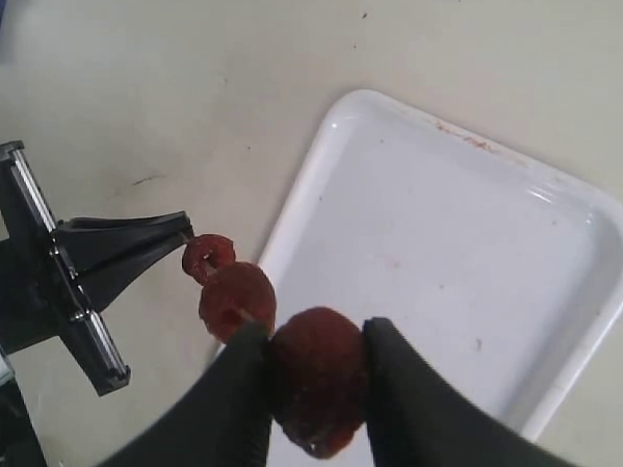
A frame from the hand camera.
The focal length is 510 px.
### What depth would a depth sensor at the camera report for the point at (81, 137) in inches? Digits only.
24.7

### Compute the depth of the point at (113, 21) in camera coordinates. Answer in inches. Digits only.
23.6

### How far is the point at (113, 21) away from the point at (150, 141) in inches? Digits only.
7.9

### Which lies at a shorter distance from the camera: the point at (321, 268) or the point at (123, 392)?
point at (321, 268)

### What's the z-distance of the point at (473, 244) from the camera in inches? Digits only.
9.9

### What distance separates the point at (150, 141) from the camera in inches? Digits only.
19.8

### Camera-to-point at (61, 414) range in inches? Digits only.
22.3

